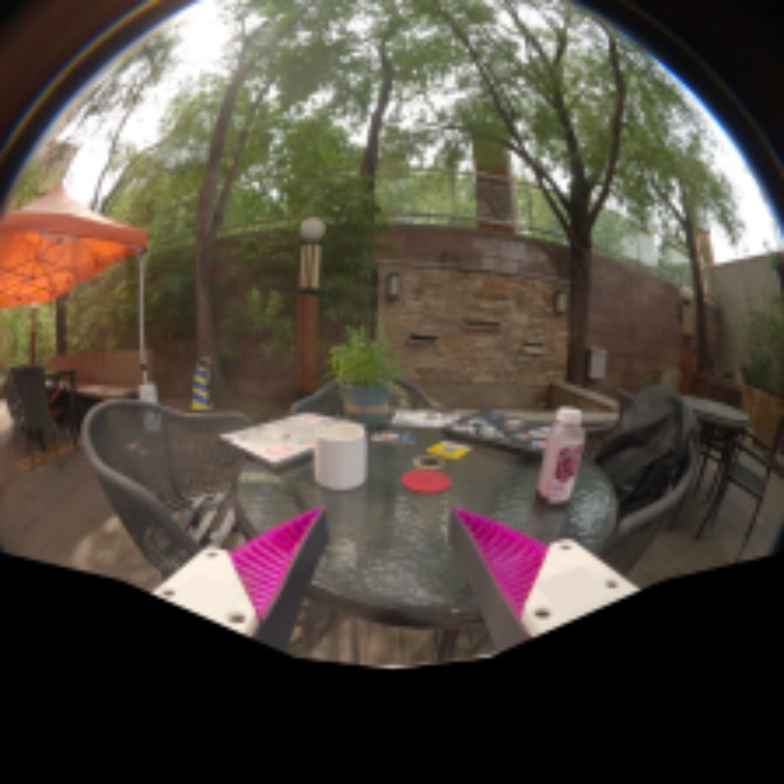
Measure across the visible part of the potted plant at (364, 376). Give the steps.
Actual span ≈ 16.8 cm
Opposite edges: (340, 384), (397, 367)
Span in the image = √((397 - 340)² + (384 - 367)²) = 59 px
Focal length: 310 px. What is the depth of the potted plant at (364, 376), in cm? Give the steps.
Depth = focal length · actual span / span in the image = 310 · 16.8 / 59 = 88.3 cm
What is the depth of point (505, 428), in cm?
78.9
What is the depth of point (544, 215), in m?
3.14
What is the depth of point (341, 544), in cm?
34.4
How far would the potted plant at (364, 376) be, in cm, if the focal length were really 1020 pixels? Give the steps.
Depth = focal length · actual span / span in the image = 1020 · 16.8 / 59 = 290.4 cm
